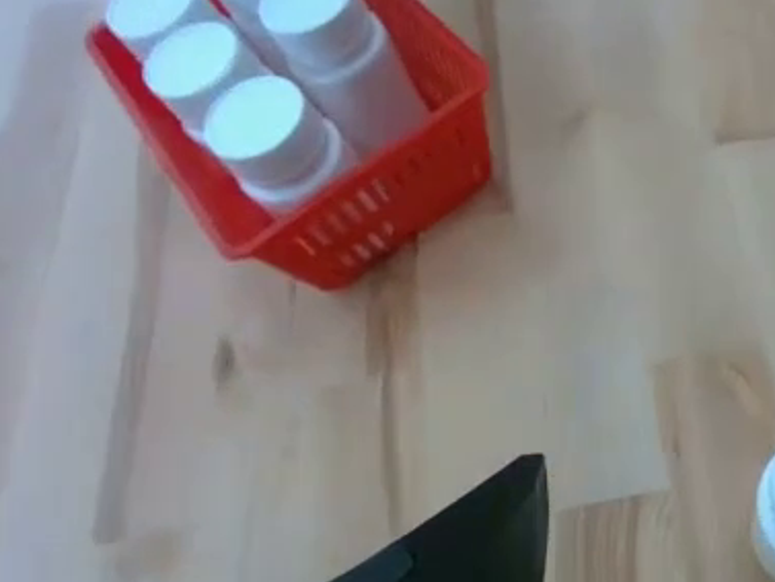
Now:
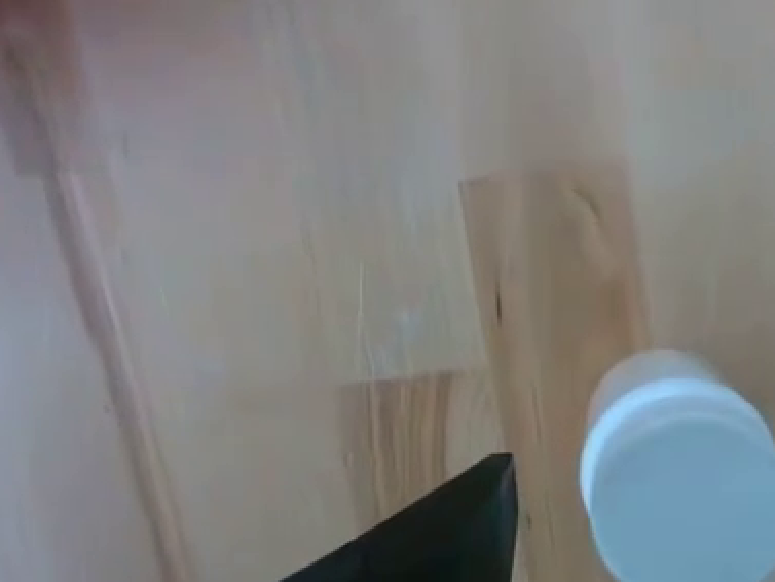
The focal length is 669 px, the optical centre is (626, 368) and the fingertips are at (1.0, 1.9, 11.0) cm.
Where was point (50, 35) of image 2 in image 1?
[406, 297]
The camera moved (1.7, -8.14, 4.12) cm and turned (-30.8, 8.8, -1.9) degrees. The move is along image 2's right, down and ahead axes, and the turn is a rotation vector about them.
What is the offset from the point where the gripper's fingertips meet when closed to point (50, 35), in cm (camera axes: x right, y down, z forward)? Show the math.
In image 1: (406, 297)
Lens distortion: small
With the camera's turn undone = (406, 297) rotated by (30.8, -8.8, 1.9) degrees = (217, -173)
Parallax in y = -173 − 35 = -208 px
Pixels from centre = -173 − 368 = -541 px
Depth = (focal length × move down − pixels from centre × move ahead) / parallax = (669 × (-8.14) − (-541) × 4.12) / (-208) = (-5445.66 − (-2228.92)) / (-208) = -3216.74 / (-208) = 15.5 cm
Right of the camera ≈ -13.5 cm
Down from the camera ≈ -7.8 cm
Offset = (right, down, depth) − fingertips = (-13.5, -7.8, 15.5) − (1.0, 1.9, 11.0) = (-14.5, -9.7, 4.5) cm
Would the fingertips close on that exact spot? no
